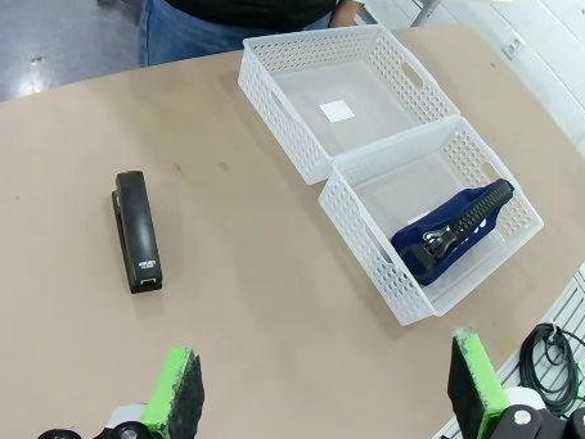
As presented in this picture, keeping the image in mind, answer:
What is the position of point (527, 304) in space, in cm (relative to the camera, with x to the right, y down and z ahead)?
(36.2, 13.2, 64.4)

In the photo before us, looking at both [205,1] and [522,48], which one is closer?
[205,1]

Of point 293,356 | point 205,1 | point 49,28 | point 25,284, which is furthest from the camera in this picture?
point 49,28

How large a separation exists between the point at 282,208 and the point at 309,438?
26.8 cm

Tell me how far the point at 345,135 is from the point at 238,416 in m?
0.419

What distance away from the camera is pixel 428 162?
707 millimetres

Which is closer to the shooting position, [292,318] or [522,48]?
[292,318]

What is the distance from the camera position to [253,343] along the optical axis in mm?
462

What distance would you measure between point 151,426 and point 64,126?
0.490m

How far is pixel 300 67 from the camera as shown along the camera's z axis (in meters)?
0.695

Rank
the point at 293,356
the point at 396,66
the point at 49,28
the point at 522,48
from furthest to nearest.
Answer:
the point at 522,48
the point at 49,28
the point at 396,66
the point at 293,356

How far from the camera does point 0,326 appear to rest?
371 millimetres

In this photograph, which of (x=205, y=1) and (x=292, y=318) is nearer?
(x=292, y=318)

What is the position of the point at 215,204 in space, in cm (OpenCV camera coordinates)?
(-8.9, -1.7, 52.7)

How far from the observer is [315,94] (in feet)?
2.252

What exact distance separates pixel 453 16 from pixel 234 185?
2.181 metres

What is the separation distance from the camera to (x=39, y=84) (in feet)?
5.100

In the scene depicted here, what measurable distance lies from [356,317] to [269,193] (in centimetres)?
18.3

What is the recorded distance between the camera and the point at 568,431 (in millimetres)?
90

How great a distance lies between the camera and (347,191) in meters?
0.524

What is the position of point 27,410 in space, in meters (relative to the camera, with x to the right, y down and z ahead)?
(-0.238, 0.171, 0.346)

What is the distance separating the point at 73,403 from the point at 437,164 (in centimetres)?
60.9

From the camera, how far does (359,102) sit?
2.353ft
